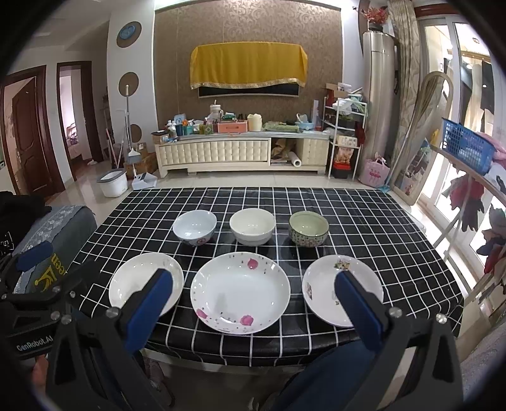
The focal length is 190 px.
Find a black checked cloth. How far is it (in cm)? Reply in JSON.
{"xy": [371, 230], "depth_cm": 52.2}
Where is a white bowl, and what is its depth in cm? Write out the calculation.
Location: (252, 226)
Edges: (230, 227), (274, 227)
Size in pixels = 274 - 230 = 44 px
Real size ≈ 10.9 cm
Distance from the camera = focal length · real size / size in pixels = 190 · 10.9 / 44 = 47.1 cm
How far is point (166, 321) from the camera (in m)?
0.301
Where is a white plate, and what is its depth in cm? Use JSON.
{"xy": [239, 291], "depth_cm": 36.5}
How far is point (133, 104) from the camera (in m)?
1.677
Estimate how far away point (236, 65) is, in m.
1.471
